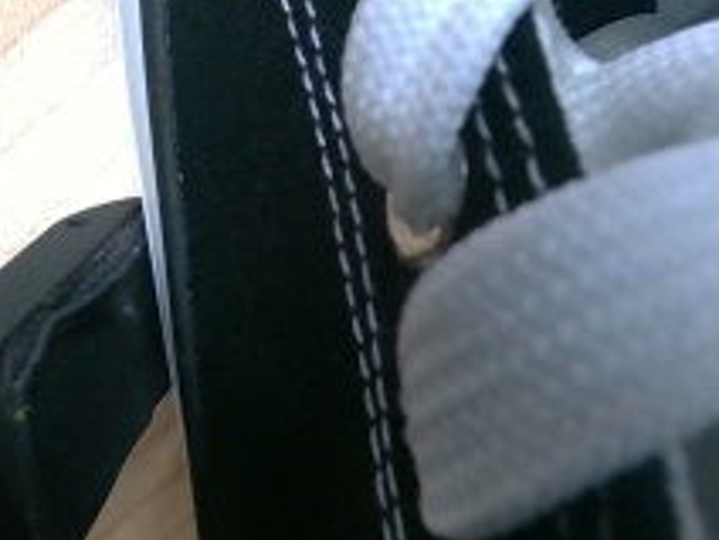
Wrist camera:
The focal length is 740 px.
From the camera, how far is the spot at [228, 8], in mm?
79
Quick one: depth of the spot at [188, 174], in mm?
85
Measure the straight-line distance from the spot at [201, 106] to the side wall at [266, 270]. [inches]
0.8
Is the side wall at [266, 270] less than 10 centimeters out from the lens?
yes
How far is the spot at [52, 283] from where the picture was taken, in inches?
3.2
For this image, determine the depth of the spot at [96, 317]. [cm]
8.4
